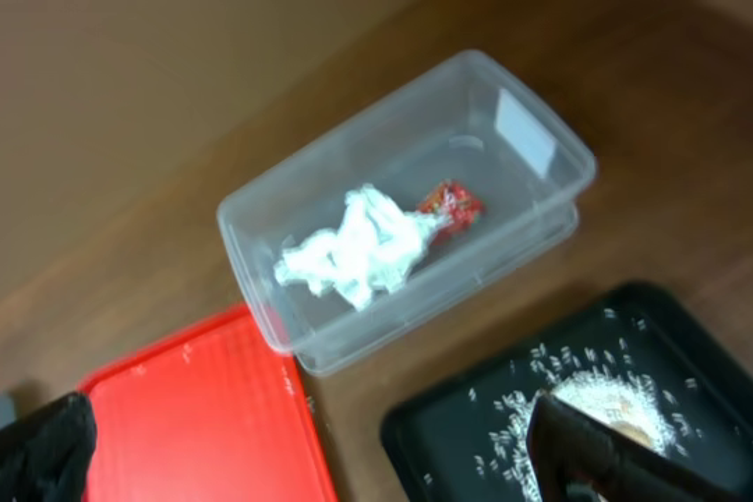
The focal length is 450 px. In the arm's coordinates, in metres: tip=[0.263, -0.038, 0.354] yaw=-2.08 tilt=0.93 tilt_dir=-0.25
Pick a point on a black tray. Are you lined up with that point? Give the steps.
Black tray: pixel (437, 426)
Where the gripper would land if lowered straight down: (444, 457)
Offset right in the image ≈ -0.004 m
Offset up in the image ≈ 0.028 m
Image right, in the arm's axes = (cos(yaw), sin(yaw)) = (cos(-2.08), sin(-2.08)) = (-0.487, -0.873)
Image up, in the arm's axes = (-sin(yaw), cos(yaw)) = (0.873, -0.487)
Move = offset right · image right + offset up · image up = -0.004 · (-0.487, -0.873) + 0.028 · (0.873, -0.487) = (0.026, -0.010) m
Target = tip + move = (0.263, -0.038) + (0.026, -0.010) = (0.289, -0.048) m
Length of the move = √(0.026² + (-0.010)²) = 0.028 m
Lined up (within 0.02 m)? 0.028 ≥ 0.02, so no
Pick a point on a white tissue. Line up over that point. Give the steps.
White tissue: pixel (357, 260)
Where the gripper would land if lowered straight down: (444, 457)
Offset right in the image ≈ -0.063 m
Offset up in the image ≈ 0.186 m
Image right, in the arm's axes = (cos(yaw), sin(yaw)) = (cos(-2.08), sin(-2.08)) = (-0.487, -0.873)
Image up, in the arm's axes = (-sin(yaw), cos(yaw)) = (0.873, -0.487)
Move = offset right · image right + offset up · image up = -0.063 · (-0.487, -0.873) + 0.186 · (0.873, -0.487) = (0.193, -0.036) m
Target = tip + move = (0.263, -0.038) + (0.193, -0.036) = (0.456, -0.074) m
Length of the move = √(0.193² + (-0.036)²) = 0.196 m
Lined up before the move (within 0.02 m)? 0.196 ≥ 0.02, so no
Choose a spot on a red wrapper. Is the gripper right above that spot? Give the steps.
Red wrapper: pixel (449, 201)
Where the gripper would land if lowered straight down: (444, 457)
Offset right in the image ≈ 0.036 m
Offset up in the image ≈ 0.250 m
Image right, in the arm's axes = (cos(yaw), sin(yaw)) = (cos(-2.08), sin(-2.08)) = (-0.487, -0.873)
Image up, in the arm's axes = (-sin(yaw), cos(yaw)) = (0.873, -0.487)
Move = offset right · image right + offset up · image up = 0.036 · (-0.487, -0.873) + 0.250 · (0.873, -0.487) = (0.201, -0.153) m
Target = tip + move = (0.263, -0.038) + (0.201, -0.153) = (0.464, -0.191) m
Length of the move = √(0.201² + (-0.153)²) = 0.253 m
Lined up (within 0.02 m)? 0.253 ≥ 0.02, so no
